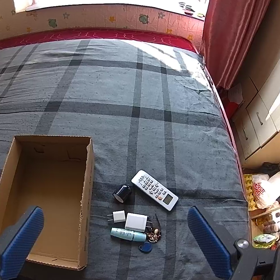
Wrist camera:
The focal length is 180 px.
| the white remote at (154,189) tip-to-tip length | 13.7 cm |
| the blue key fob at (145,248) to the teal tube at (128,234) dist | 5.8 cm |
| the small black cylinder at (122,193) camera distance | 43.5 cm |
